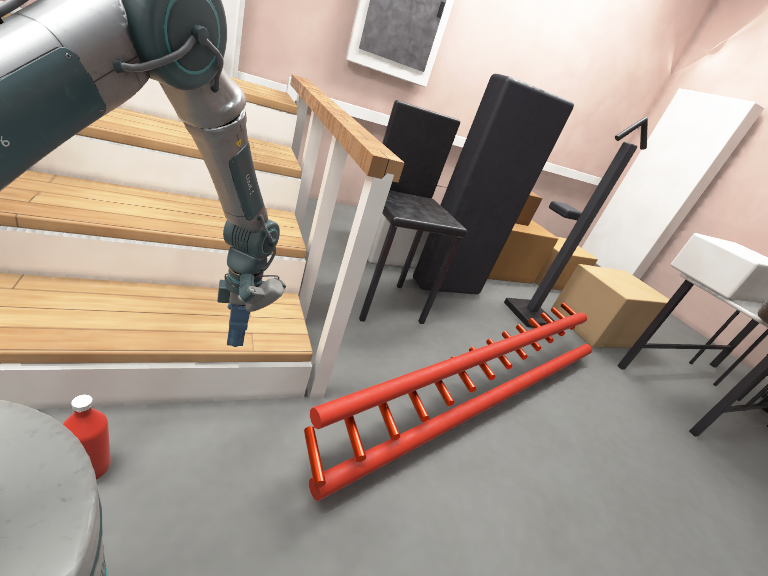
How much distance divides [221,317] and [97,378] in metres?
0.423

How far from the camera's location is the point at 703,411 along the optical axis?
242.5 cm

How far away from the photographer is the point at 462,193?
7.589 ft

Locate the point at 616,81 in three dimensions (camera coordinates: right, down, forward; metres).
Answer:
(2.315, -2.056, 3.860)

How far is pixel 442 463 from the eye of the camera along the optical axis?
4.912 ft

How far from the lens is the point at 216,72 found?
41.0cm

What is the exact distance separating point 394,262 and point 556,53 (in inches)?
99.76

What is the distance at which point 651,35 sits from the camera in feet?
12.145

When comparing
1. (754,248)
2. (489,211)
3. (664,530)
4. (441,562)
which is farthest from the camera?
(754,248)

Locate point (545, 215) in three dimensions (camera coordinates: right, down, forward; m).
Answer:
(1.900, -0.853, 4.562)

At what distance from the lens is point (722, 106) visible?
3.385 meters

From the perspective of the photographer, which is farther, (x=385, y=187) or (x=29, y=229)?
(x=29, y=229)

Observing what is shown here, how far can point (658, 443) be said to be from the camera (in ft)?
6.601

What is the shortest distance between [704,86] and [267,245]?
4.855 metres

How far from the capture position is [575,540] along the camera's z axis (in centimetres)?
138.9

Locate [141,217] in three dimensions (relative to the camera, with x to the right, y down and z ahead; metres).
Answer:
(-0.941, -0.274, 1.504)

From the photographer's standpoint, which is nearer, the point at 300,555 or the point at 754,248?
the point at 300,555

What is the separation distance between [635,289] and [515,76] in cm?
215.3

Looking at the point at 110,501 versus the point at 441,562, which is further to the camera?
the point at 441,562

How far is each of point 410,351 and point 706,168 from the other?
3388 mm

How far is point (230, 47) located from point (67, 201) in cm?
171.3

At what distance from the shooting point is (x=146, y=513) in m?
1.062

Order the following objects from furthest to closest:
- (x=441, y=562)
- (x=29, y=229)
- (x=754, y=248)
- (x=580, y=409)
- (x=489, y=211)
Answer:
1. (x=754, y=248)
2. (x=489, y=211)
3. (x=580, y=409)
4. (x=29, y=229)
5. (x=441, y=562)
